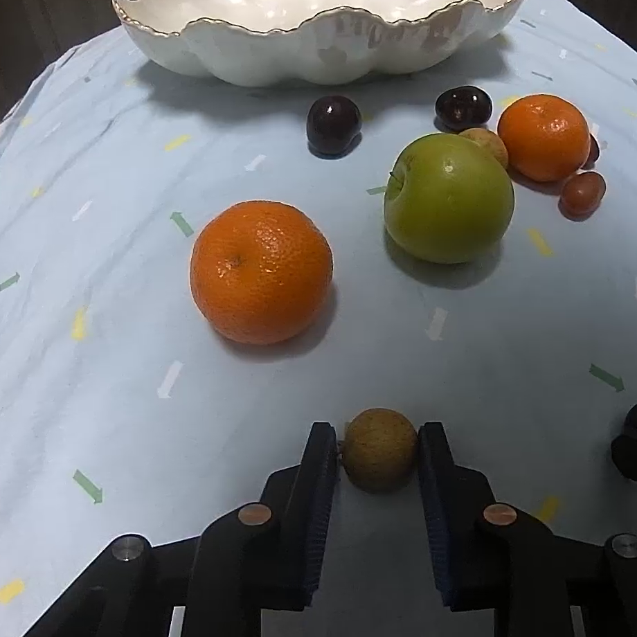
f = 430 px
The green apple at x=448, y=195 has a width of 4.5 centimetres.
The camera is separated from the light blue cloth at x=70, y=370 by 13.4 centimetres.
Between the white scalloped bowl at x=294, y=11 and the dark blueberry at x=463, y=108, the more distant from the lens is the white scalloped bowl.
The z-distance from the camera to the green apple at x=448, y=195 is 13.3 centimetres.
